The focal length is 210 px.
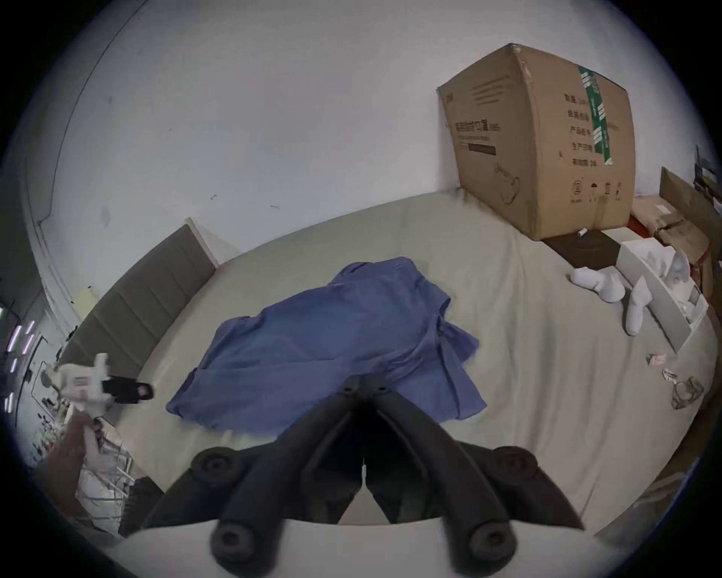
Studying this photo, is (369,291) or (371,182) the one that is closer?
(369,291)

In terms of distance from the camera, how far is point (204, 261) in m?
1.089

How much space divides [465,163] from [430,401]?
900 mm

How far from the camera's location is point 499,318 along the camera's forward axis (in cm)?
30.5

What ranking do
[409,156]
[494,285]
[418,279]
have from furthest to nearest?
[409,156] > [418,279] > [494,285]

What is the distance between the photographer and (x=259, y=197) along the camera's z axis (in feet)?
3.157

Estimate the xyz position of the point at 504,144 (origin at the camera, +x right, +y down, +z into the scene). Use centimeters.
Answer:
(39.1, -39.3, 40.4)

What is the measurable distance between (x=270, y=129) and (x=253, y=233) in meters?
0.578

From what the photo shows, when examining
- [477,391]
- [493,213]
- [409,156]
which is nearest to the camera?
[477,391]

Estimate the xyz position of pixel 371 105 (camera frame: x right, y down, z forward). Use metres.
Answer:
(0.044, -0.787, 0.692)

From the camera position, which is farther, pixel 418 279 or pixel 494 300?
pixel 418 279

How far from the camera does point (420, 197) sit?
35.19 inches

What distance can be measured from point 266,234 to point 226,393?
95.3 centimetres

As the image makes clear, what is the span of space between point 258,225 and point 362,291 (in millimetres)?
907

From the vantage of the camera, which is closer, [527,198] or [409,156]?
[527,198]

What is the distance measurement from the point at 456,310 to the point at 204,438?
1.775 feet

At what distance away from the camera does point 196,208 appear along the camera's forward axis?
973 millimetres

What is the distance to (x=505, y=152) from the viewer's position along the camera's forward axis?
0.420 meters

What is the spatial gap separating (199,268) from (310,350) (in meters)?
1.115

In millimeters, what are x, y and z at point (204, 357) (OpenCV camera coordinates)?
(-409, 177, 442)

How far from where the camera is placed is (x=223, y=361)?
419mm

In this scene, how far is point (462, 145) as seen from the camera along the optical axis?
26.85 inches

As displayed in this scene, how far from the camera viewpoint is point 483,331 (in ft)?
0.981
